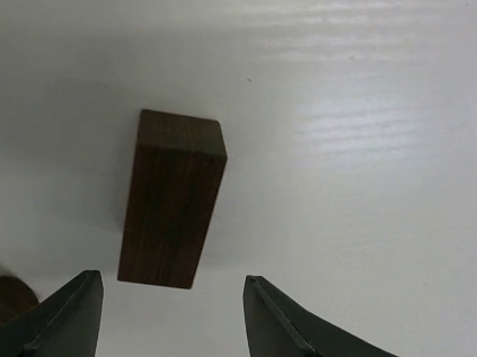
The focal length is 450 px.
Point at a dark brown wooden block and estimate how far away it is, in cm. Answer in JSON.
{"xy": [180, 155], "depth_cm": 13.9}
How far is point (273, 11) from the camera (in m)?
0.142
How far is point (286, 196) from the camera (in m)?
0.183
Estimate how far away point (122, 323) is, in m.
0.227
